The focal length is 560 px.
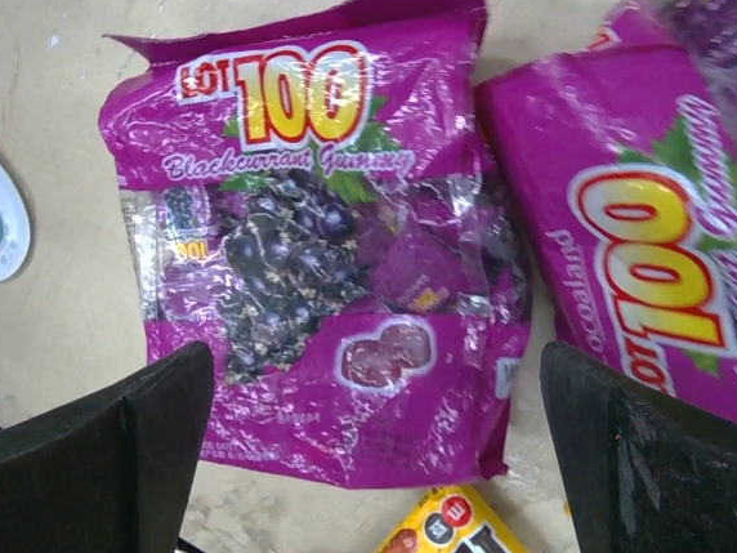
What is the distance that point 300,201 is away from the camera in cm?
19.0

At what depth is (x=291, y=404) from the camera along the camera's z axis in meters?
0.20

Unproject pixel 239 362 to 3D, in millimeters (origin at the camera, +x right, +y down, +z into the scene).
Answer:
(-46, 31, 201)

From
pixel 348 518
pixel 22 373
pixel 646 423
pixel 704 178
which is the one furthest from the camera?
pixel 22 373

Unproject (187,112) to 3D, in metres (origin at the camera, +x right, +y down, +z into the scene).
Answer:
(-0.060, -0.054, 0.187)

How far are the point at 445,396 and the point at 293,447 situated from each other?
0.200 ft

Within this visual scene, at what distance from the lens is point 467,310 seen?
176mm

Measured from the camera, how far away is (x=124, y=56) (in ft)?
0.85

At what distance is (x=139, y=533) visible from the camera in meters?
0.10

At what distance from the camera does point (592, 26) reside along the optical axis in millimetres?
194

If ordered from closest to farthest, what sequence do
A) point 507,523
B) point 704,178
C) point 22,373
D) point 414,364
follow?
point 704,178
point 414,364
point 507,523
point 22,373

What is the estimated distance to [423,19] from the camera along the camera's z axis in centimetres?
16.3

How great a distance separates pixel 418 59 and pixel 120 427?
0.12 metres

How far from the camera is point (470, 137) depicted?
0.16m

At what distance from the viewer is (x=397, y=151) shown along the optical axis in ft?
0.54

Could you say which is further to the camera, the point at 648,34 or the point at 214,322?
the point at 214,322

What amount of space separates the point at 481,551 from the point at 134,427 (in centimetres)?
17.0

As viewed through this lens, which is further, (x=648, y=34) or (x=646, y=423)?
(x=648, y=34)

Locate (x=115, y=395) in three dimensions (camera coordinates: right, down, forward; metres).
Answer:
(-0.047, 0.022, 0.103)

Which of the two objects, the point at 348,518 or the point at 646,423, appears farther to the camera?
the point at 348,518

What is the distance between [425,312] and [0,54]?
0.26 metres

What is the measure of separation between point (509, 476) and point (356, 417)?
84 millimetres

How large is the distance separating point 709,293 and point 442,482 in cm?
10.1
